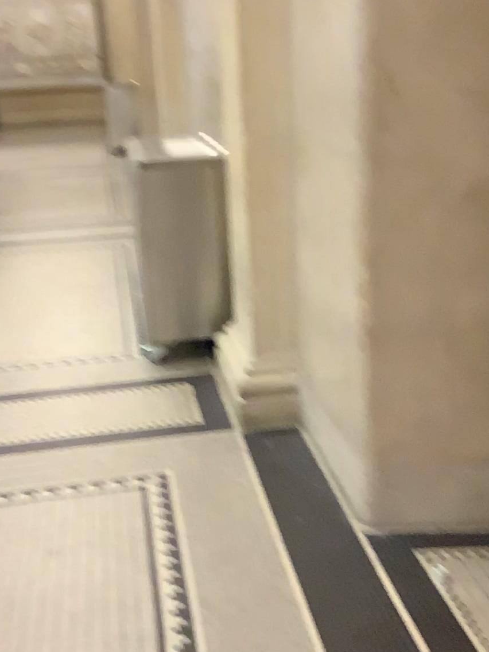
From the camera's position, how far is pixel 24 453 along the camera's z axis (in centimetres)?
367

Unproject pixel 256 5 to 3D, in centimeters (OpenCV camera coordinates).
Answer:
(5, -124, 354)

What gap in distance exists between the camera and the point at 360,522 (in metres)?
2.98

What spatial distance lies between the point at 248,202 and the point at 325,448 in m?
1.12

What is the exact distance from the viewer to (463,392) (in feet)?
9.16

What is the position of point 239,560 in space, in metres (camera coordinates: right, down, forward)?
(-0.01, 0.72, 2.81)

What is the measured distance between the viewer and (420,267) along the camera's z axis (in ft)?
8.79

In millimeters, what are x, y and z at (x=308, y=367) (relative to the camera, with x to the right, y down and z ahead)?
(241, 153, 3434)

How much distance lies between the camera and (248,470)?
3421 mm

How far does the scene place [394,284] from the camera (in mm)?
2696

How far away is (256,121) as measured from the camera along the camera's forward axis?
3.66 m

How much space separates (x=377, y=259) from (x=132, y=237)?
1958 mm

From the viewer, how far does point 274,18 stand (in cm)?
340

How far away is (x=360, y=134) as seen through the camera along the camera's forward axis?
8.56ft

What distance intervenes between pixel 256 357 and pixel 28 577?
1451 mm

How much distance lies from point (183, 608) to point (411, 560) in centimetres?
71
